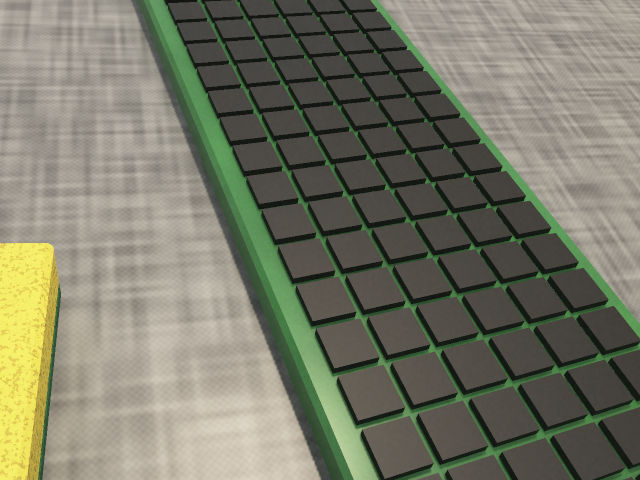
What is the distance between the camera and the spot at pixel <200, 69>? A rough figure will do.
0.32 m
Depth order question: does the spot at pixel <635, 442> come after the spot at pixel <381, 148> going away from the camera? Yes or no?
no
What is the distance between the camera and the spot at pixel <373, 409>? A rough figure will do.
0.22 m
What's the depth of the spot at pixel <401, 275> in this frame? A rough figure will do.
0.26 m
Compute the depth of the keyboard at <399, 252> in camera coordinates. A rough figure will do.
0.26 m
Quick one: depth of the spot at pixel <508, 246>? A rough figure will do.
0.28 m
